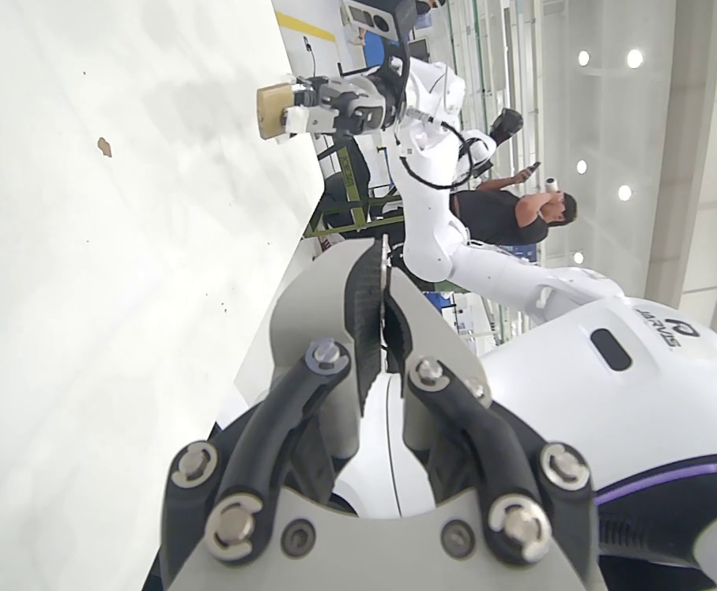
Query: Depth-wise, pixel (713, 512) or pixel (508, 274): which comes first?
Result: pixel (713, 512)
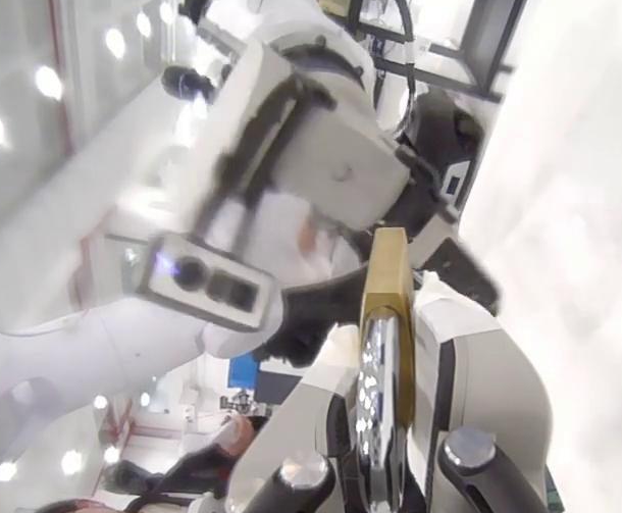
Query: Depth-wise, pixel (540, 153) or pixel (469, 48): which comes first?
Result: pixel (540, 153)
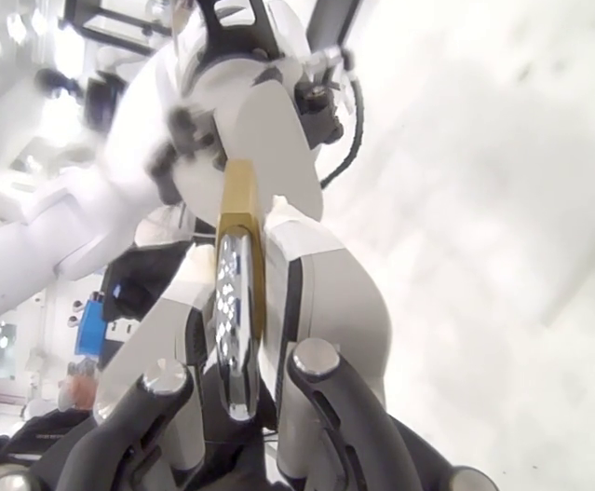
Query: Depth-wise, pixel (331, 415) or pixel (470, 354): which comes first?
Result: pixel (331, 415)
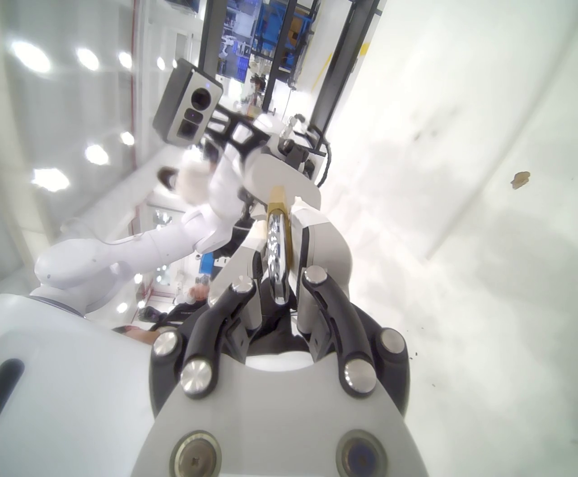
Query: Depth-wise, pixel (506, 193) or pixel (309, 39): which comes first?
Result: pixel (506, 193)
